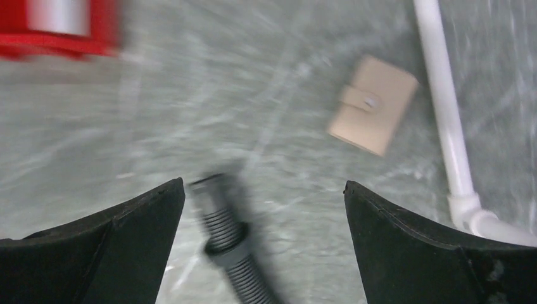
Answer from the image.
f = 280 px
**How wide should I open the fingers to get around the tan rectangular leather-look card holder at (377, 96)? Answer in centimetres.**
8.1cm

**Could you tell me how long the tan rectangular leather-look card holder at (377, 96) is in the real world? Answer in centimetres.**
11.4cm

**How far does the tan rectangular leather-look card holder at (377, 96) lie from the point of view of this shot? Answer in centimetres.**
35.5cm

